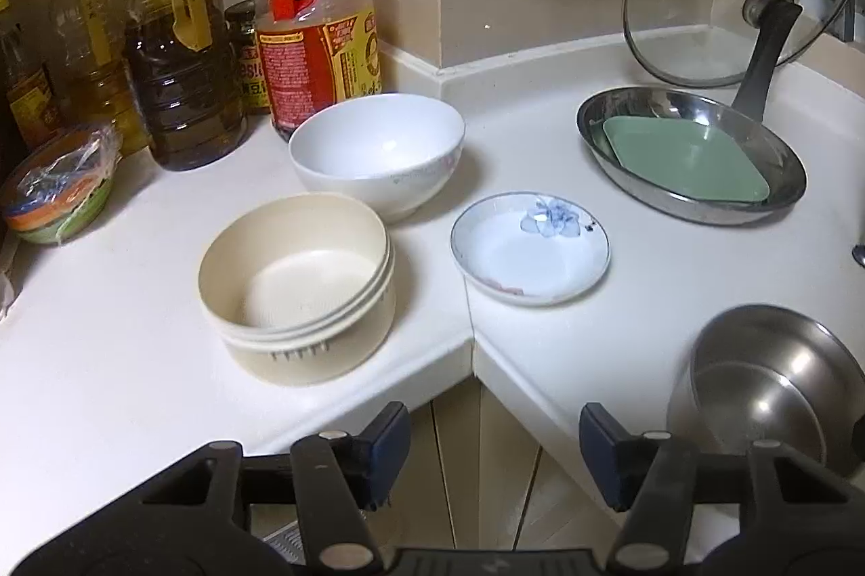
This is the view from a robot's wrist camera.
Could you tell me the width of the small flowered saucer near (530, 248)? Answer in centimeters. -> 10.3 cm.
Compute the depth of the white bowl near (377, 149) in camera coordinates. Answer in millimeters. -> 381 mm.
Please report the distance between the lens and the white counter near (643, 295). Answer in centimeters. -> 32.0 cm.
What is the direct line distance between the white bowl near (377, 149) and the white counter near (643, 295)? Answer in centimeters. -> 22.9 cm.
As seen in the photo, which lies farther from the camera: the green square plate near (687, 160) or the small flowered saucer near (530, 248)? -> The green square plate.
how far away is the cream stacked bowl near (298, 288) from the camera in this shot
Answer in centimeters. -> 31.6 cm.
